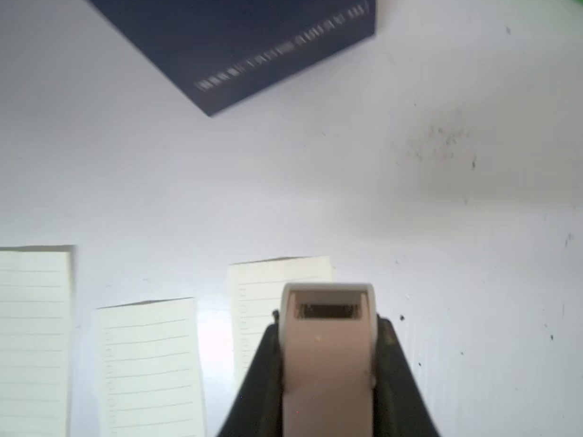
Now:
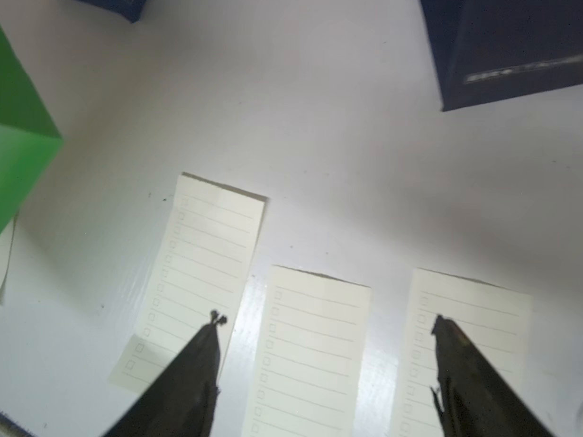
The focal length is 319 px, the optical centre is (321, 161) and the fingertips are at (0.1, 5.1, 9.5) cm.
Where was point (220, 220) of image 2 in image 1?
[28, 284]
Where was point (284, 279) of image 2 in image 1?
[109, 319]
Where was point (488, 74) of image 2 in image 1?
[218, 78]
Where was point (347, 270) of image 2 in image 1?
[168, 289]
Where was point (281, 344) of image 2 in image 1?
[122, 381]
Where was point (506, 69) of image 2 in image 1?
[231, 70]
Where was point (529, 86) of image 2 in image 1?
[272, 77]
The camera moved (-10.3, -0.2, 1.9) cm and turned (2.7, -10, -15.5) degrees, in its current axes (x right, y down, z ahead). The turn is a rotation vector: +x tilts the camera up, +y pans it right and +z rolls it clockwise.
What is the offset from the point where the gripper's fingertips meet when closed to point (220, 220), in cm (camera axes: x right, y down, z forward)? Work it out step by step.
In image 1: (28, 284)
Lens distortion: small
With the camera's turn undone = (28, 284) rotated by (-2.7, 10, 15.5) degrees = (94, 217)
Parallax in x = 94 - 220 = -126 px
Pixels from centre = 94 - 321 = -227 px
Depth = (focal length × move right - pixels from centre × move ahead) / parallax = (319 × (-10.3) - (-227) × 1.9) / (-126) = (-3285.7 - (-431.3)) / (-126) = -2854.4 / (-126) = 22.7 cm
Right of the camera ≈ -7.2 cm
Down from the camera ≈ 3.9 cm
From the fingertips = (right, down, depth) - fingertips = (-7.2, 3.9, 22.7) - (0.1, 5.1, 9.5) = (-7.3, -1.2, 13.2) cm
Between the fingers? no
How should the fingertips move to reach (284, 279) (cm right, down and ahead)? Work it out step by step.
In image 1: (109, 319)
Lens distortion: small
With the camera's turn undone = (109, 319) rotated by (-2.7, 10, 15.5) degrees = (146, 270)
Parallax in x = 146 - 284 = -138 px
Pixels from centre = 146 - 321 = -175 px
Depth = (focal length × move right - pixels from centre × move ahead) / parallax = (319 × (-10.3) - (-175) × 1.9) / (-138) = (-3285.7 - (-332.5)) / (-138) = -2953.2 / (-138) = 21.4 cm
Right of the camera ≈ -2.5 cm
Down from the camera ≈ 7.4 cm
From the fingertips = (right, down, depth) - fingertips = (-2.5, 7.4, 21.4) - (0.1, 5.1, 9.5) = (-2.6, 2.3, 11.9) cm
Between the fingers? no
